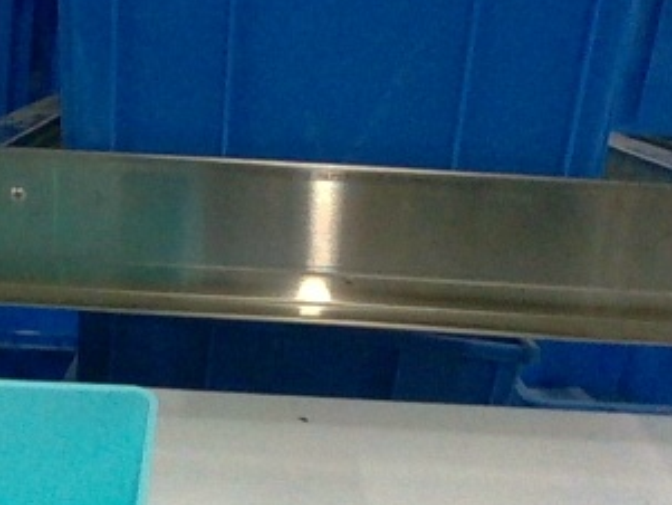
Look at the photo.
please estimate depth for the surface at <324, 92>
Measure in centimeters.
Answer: 54.5 cm
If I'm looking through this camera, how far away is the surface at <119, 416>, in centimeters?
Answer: 43.5 cm
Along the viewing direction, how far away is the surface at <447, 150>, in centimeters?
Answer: 56.9 cm
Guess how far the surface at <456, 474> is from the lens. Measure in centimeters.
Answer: 56.8 cm
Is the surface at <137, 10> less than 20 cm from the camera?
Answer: No
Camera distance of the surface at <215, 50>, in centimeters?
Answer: 52.7 cm
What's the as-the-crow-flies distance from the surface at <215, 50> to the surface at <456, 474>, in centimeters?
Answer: 29.9 cm
